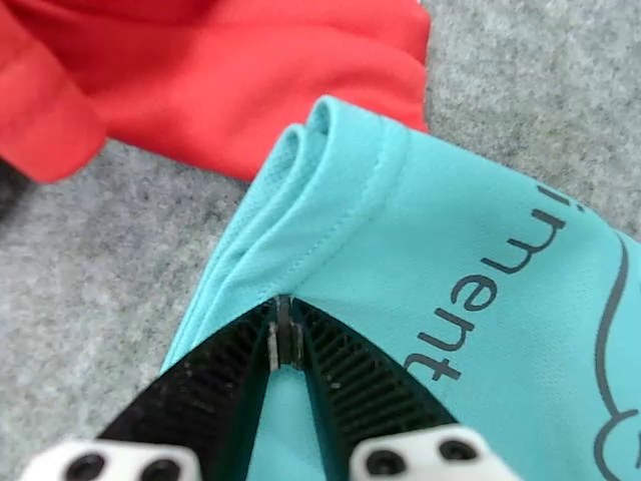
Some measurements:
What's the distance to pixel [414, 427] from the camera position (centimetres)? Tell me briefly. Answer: About 8.4 cm from the camera.
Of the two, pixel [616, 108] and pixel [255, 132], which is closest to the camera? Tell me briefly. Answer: Should be pixel [255, 132].
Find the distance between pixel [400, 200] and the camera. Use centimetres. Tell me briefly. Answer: About 11.8 cm.
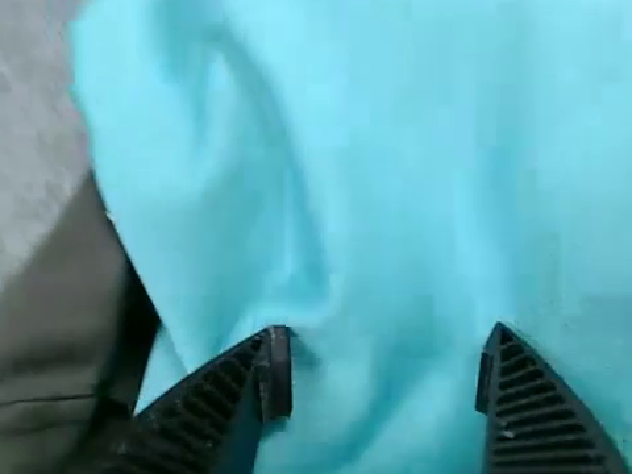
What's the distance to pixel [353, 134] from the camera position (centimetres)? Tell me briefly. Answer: About 12.8 cm from the camera.
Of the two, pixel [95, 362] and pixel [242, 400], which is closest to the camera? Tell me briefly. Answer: Should be pixel [242, 400].
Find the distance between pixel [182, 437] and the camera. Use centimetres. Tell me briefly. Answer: About 9.4 cm.
